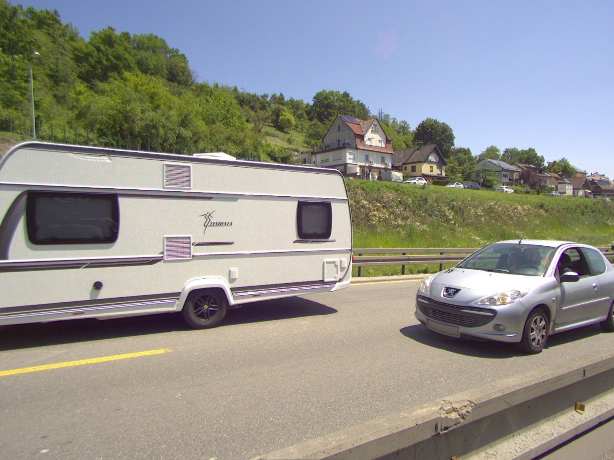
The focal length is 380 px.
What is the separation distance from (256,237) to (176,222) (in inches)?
50.0

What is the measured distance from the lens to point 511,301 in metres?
5.42

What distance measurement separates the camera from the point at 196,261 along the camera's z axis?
5591mm

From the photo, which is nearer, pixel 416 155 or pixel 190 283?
pixel 190 283

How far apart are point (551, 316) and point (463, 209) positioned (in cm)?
3602

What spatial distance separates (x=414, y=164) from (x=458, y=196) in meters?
40.5

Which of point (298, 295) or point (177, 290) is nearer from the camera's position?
point (177, 290)

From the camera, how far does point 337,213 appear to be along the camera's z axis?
22.7 feet

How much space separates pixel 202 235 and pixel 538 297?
4823 millimetres

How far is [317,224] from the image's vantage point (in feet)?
22.0

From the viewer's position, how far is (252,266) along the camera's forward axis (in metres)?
6.04

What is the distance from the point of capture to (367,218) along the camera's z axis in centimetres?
724

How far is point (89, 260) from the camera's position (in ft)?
15.8

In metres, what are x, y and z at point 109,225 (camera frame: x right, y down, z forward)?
(-2.63, -0.06, 4.98)

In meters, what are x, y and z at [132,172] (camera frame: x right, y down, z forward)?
(-2.38, -0.75, 5.11)

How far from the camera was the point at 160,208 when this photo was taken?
17.6 ft

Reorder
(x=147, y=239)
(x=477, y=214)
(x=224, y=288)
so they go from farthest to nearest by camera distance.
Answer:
(x=477, y=214) → (x=224, y=288) → (x=147, y=239)

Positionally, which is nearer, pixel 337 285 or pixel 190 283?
pixel 190 283

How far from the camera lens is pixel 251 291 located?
6021mm

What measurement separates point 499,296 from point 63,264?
233 inches

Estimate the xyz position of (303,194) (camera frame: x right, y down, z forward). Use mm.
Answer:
(-58, -599, 6582)

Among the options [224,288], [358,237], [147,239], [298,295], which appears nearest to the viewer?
[147,239]

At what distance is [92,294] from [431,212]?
3261 cm
